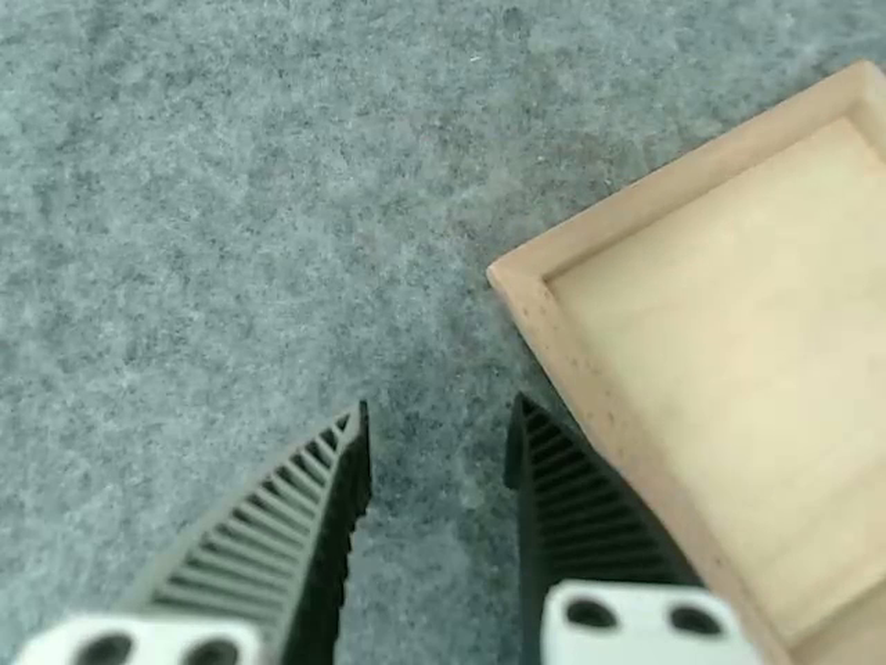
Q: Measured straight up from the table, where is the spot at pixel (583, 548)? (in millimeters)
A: 62
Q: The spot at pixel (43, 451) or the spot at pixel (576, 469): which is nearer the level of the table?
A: spot at pixel (43, 451)
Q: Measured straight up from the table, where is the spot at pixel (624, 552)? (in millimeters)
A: 63
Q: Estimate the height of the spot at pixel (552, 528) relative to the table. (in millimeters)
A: 58
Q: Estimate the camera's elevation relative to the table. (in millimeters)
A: 156
